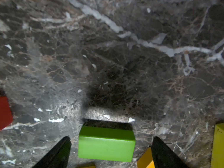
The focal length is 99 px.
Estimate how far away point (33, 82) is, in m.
0.10
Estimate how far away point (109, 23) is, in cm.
8.8
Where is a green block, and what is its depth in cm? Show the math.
Pixel: (106, 144)
Opposite edges: (78, 141), (135, 146)
Span in the image = √((135 − 78)² + (146 − 141)²) = 57 px
True span ≈ 6.1 cm
Depth = focal length × true span / span in the image = 99 × 6.1 / 57 = 10.6 cm
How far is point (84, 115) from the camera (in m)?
0.11
